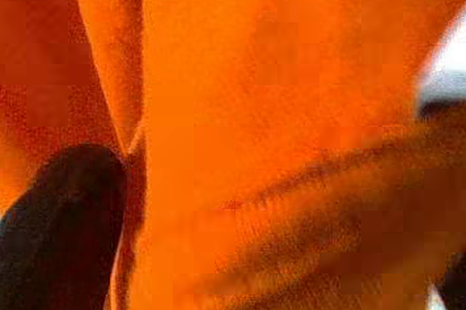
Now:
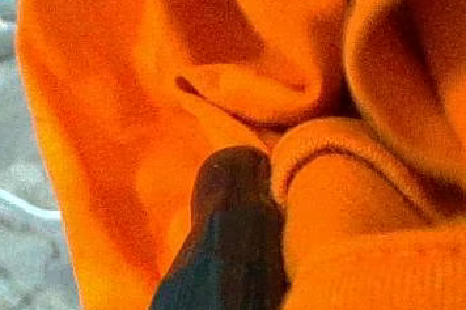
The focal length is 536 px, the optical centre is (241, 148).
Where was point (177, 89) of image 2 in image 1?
moved
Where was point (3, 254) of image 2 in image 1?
hidden
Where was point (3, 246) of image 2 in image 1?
hidden
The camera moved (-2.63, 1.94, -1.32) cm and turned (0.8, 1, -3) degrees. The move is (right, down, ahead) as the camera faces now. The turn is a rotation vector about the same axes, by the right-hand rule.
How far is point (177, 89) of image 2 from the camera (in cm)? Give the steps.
Same point in image 1: it moved, so can't triangulate
Depth ≈ 10.3 cm
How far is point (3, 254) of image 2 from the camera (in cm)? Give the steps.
Same point in image 1: hidden, so can't triangulate
Depth ≈ 112.1 cm
